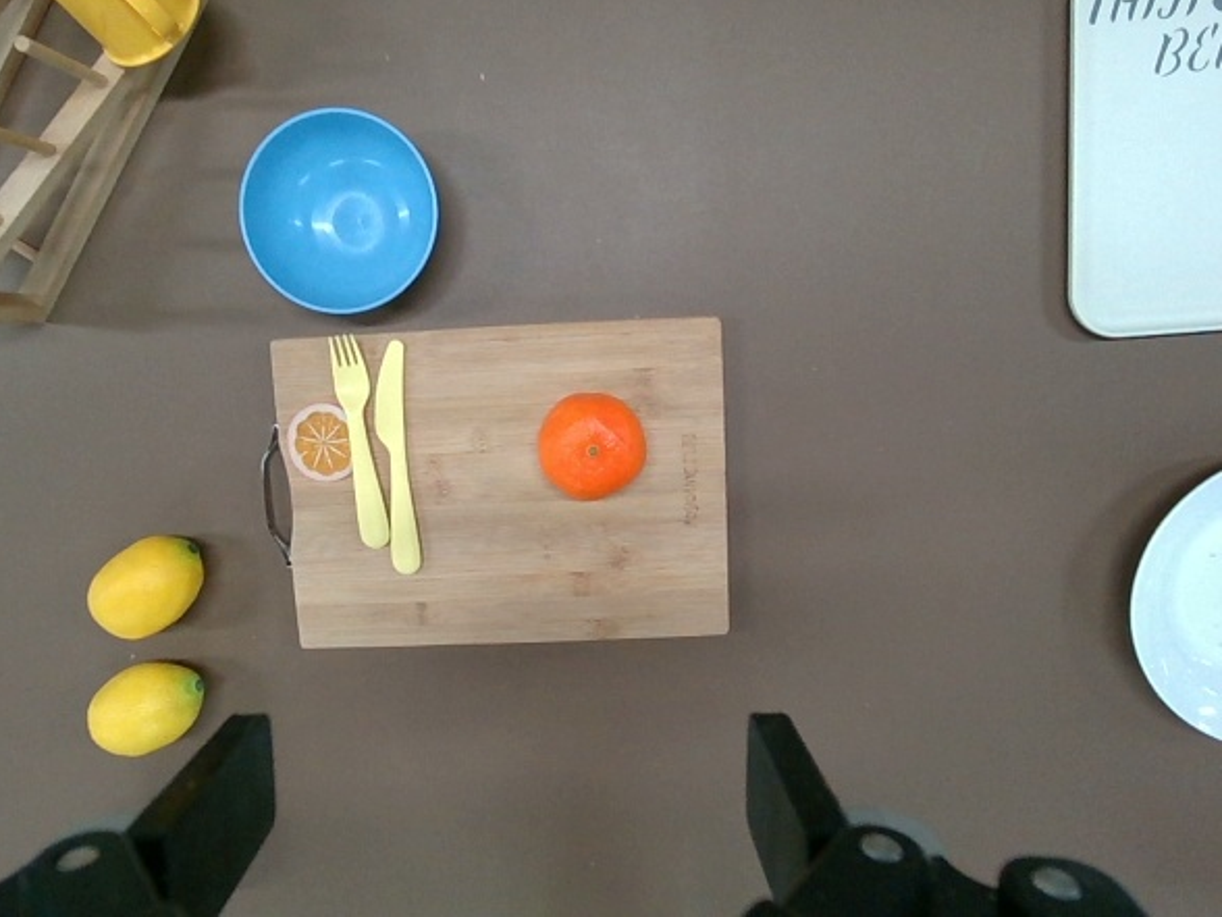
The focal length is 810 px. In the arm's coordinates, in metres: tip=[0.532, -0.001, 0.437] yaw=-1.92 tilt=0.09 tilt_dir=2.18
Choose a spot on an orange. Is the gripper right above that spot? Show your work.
Orange: pixel (589, 448)
Going straight down, the gripper lands at: (576, 430)
Offset right in the picture ≈ 0.007 m
Offset up in the picture ≈ -0.011 m
Picture right, in the arm's axes = (cos(yaw), sin(yaw)) = (cos(-1.92), sin(-1.92)) = (-0.342, -0.940)
Picture up, in the arm's axes = (-sin(yaw), cos(yaw)) = (0.940, -0.342)
Move = offset right · picture right + offset up · picture up = 0.007 · (-0.342, -0.940) + (-0.011) · (0.940, -0.342) = (-0.013, -0.003) m
Target = tip + move = (0.532, -0.001) + (-0.013, -0.003) = (0.519, -0.004) m
Distance to move = √((-0.013)² + (-0.003)²) = 0.013 m
Lined up (within 0.02 m)? 0.013 < 0.02, so yes
